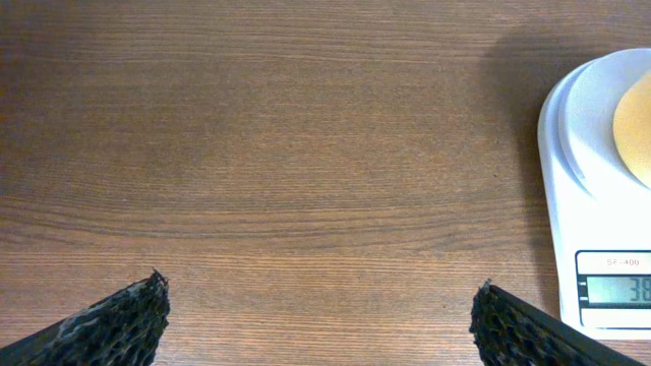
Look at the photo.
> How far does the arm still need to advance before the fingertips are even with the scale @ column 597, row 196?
The approach depth from the fingertips to the scale @ column 597, row 196 is about 14.2 cm.
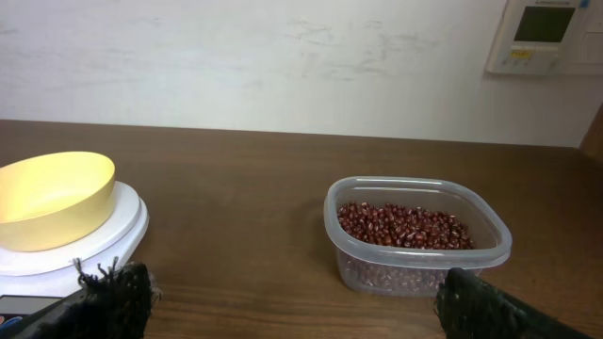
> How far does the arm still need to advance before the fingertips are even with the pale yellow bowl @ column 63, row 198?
The approach depth from the fingertips to the pale yellow bowl @ column 63, row 198 is about 21.8 cm.
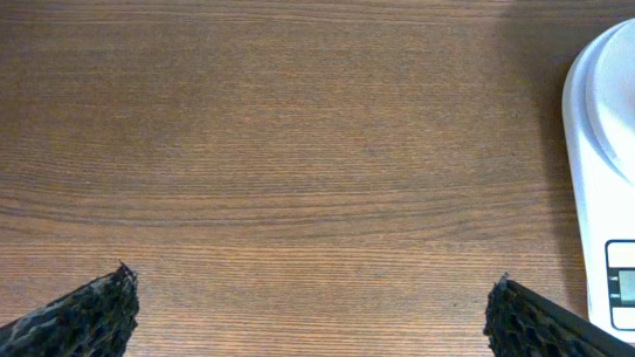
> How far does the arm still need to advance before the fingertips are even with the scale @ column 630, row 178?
The approach depth from the fingertips to the scale @ column 630, row 178 is about 14.2 cm.
